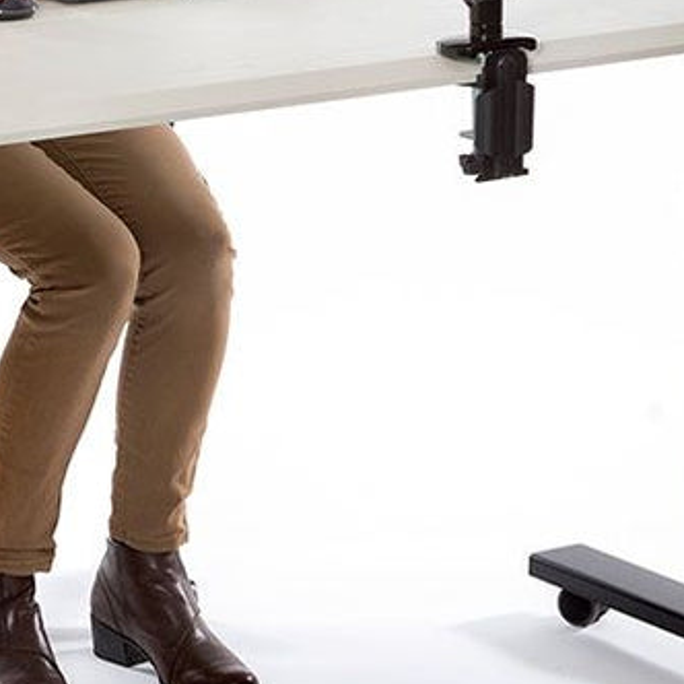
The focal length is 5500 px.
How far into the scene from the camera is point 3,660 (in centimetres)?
553

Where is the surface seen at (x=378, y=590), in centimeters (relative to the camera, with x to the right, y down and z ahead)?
(4, 28, 615)

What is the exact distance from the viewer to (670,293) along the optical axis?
25.0ft

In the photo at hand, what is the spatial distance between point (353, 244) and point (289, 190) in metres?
0.19

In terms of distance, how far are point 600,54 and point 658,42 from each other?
0.10 meters

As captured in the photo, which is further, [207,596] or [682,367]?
[682,367]

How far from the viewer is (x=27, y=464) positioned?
5.46 metres

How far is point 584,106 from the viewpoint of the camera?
8145mm

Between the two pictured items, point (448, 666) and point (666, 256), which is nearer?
point (448, 666)

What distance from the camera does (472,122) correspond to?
492cm

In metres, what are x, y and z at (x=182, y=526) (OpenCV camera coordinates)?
(-0.17, 0.19, 5.71)

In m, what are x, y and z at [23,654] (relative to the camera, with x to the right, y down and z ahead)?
(-0.32, 0.31, 5.54)

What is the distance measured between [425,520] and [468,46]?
1.66 m

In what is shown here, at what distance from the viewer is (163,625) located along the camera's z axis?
5682 millimetres

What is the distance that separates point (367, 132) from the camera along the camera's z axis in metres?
8.10

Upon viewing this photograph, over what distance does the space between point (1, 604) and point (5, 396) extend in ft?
0.77

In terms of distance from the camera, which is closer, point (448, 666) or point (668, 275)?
point (448, 666)

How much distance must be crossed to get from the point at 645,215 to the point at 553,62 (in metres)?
3.03

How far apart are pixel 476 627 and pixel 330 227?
192 centimetres

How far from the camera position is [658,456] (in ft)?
22.3

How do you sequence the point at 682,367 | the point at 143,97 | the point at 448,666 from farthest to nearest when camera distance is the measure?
the point at 682,367, the point at 448,666, the point at 143,97

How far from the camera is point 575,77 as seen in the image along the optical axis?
818cm

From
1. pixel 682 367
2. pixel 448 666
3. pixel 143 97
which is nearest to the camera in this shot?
pixel 143 97
